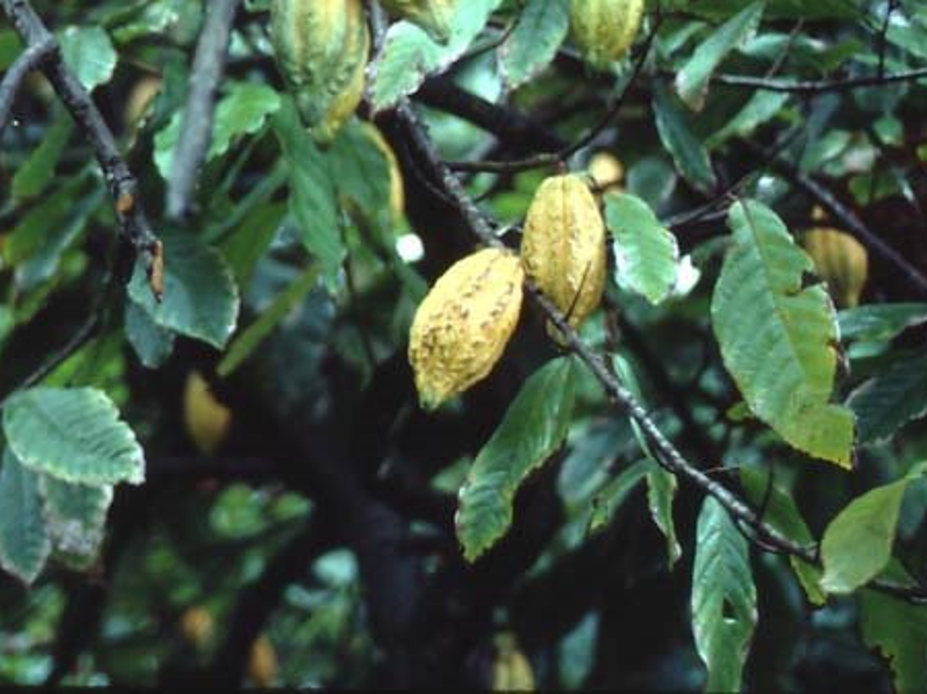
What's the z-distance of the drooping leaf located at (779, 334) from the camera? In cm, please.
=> Approx. 192.9 cm.
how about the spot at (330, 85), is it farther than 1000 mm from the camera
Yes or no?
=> Yes.
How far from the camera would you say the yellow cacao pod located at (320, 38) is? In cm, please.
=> Approx. 179.4 cm.
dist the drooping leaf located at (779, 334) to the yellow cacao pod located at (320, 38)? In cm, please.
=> Approx. 45.1 cm.
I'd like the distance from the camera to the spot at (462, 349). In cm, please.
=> Approx. 190.9 cm.
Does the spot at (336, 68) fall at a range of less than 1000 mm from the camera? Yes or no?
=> No.
